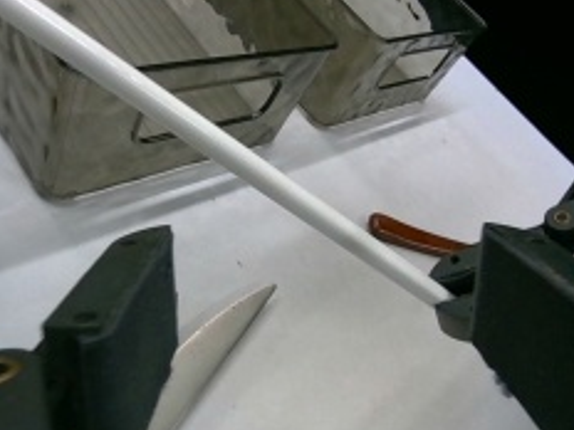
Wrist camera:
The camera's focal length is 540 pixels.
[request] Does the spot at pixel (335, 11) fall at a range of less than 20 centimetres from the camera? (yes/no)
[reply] no
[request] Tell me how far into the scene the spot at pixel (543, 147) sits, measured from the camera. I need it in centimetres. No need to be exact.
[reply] 52 centimetres
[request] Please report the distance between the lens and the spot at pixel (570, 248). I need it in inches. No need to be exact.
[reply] 7 inches
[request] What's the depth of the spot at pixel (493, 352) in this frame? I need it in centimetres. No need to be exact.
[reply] 10 centimetres
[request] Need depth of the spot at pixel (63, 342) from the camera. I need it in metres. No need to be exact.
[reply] 0.06 metres
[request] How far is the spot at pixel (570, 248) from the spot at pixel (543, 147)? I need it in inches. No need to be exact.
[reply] 15 inches
